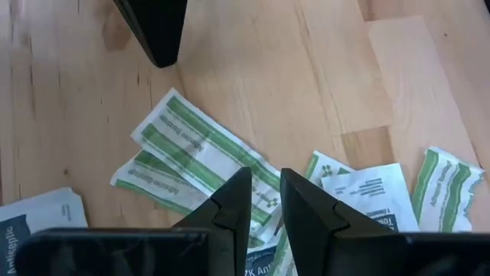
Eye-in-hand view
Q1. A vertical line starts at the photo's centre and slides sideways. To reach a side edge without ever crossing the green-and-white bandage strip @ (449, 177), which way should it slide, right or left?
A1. Left

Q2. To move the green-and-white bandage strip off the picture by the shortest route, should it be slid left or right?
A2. Right

